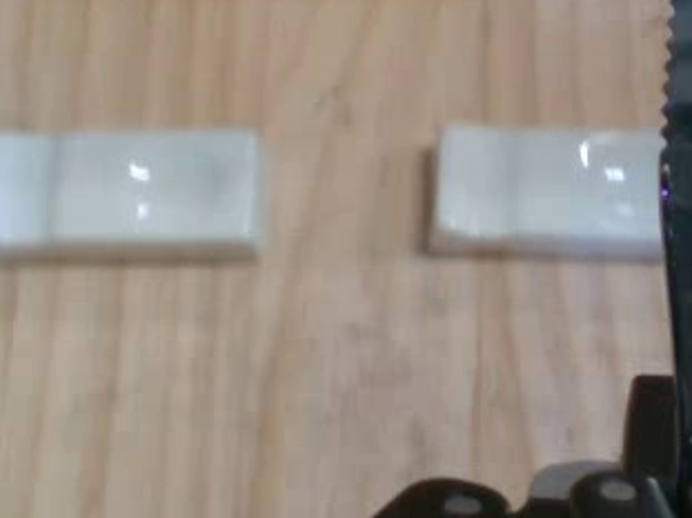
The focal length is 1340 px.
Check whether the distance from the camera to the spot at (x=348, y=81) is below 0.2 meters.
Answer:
No.
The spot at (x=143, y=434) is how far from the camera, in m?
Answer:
Around 0.358 meters.
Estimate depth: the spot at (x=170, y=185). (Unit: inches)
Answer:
Around 14.3 inches.
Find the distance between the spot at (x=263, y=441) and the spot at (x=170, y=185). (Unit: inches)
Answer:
Around 2.8 inches.
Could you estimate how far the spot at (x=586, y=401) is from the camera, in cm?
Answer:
Around 35.0 centimeters.
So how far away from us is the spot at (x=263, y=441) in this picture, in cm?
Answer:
Around 35.5 centimeters.
